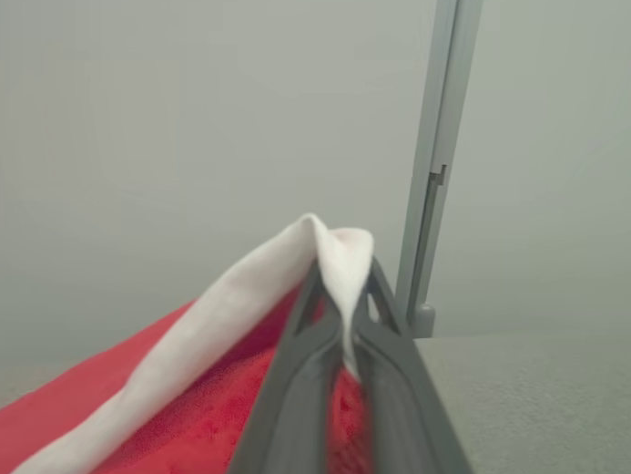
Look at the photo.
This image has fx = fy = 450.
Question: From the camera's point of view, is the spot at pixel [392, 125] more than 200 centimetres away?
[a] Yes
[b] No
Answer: b

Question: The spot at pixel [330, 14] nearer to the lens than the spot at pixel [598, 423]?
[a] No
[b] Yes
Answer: a

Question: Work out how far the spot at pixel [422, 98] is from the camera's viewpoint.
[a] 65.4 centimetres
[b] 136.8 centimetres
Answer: a

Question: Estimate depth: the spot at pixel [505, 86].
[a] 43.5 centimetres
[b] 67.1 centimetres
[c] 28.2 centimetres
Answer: b

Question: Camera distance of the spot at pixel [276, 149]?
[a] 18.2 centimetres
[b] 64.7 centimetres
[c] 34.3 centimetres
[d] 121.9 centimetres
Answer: b

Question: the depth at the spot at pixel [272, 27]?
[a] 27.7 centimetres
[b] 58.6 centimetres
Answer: b

